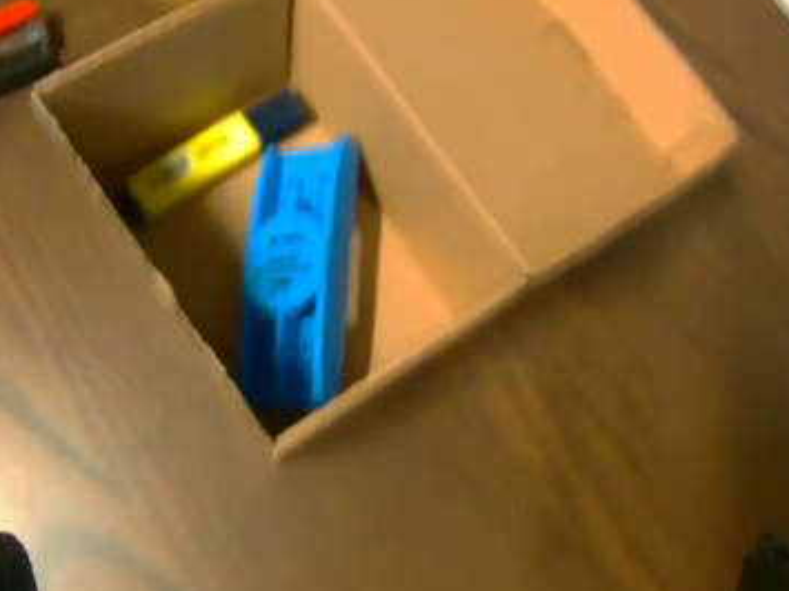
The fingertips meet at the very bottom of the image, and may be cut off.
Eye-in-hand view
- How far off is the yellow marker seen at x=176, y=176 from the hand's fingertips?
- Approximately 35.2 cm.
